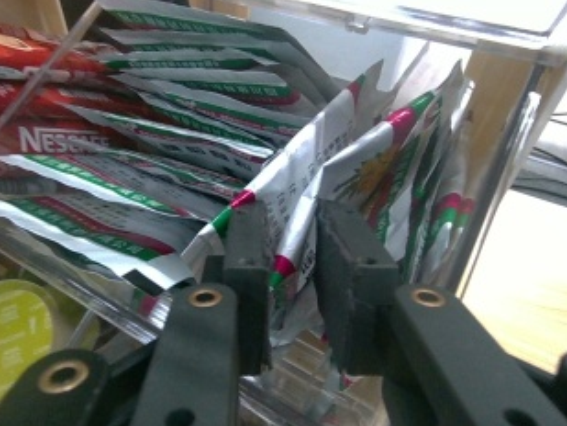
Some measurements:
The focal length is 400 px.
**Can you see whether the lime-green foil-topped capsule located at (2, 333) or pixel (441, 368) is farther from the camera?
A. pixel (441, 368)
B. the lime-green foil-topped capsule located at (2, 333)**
B. the lime-green foil-topped capsule located at (2, 333)

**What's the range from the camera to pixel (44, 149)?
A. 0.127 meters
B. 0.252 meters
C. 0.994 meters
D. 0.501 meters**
A. 0.127 meters

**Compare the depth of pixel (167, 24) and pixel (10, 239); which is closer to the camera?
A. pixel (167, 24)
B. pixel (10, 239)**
B. pixel (10, 239)

